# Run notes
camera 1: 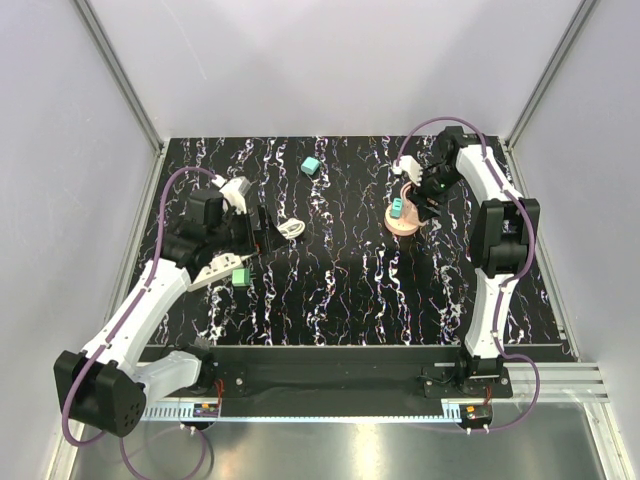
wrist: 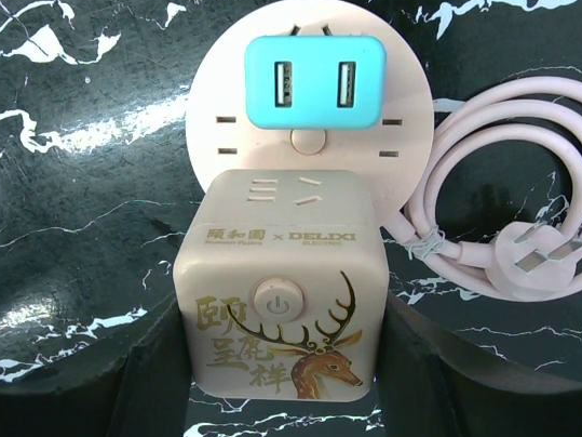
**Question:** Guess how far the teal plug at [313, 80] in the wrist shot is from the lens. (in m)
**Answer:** 0.122 m

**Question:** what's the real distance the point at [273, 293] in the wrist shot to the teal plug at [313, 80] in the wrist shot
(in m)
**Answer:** 0.061 m

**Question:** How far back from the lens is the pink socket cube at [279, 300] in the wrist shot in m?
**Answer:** 0.107 m

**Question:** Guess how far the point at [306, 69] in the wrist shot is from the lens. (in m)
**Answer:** 0.122 m

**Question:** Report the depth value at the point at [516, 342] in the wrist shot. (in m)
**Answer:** 0.238 m

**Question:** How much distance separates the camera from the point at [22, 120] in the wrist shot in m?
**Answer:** 0.204 m

